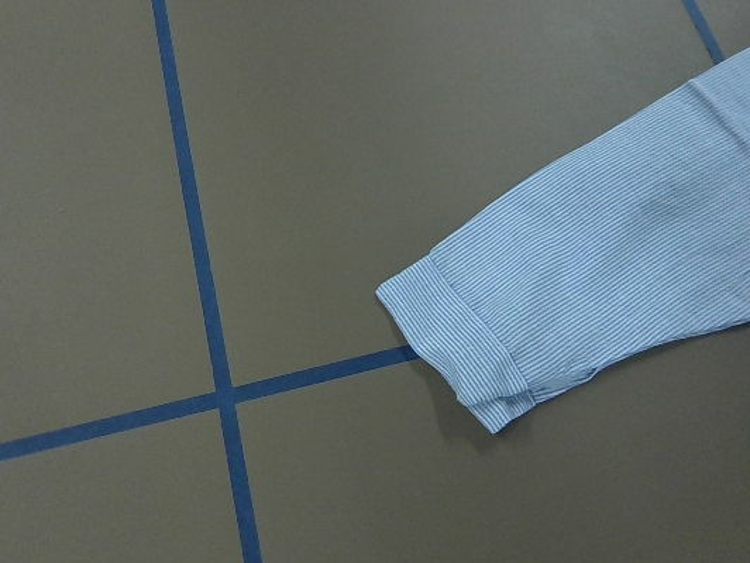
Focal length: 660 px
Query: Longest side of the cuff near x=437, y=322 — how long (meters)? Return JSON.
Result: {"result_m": 0.113}
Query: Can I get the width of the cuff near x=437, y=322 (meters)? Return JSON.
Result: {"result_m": 0.040}
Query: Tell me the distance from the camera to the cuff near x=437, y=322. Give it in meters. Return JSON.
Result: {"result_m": 0.412}
